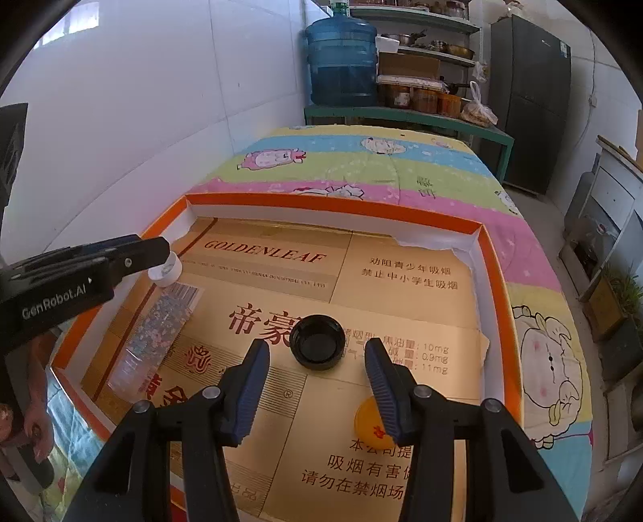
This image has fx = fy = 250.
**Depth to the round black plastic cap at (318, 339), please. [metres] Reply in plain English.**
The round black plastic cap at (318, 339) appears at a camera distance of 0.134 m.

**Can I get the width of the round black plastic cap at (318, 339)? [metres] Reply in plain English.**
The real-world width of the round black plastic cap at (318, 339) is close to 0.030 m.

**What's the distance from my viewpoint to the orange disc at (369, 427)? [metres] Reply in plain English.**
Relative to the camera, the orange disc at (369, 427) sits at a depth of 0.100 m.

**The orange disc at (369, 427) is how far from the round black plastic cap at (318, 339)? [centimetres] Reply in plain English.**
Straight-line distance, the round black plastic cap at (318, 339) to the orange disc at (369, 427): 5.6 cm.

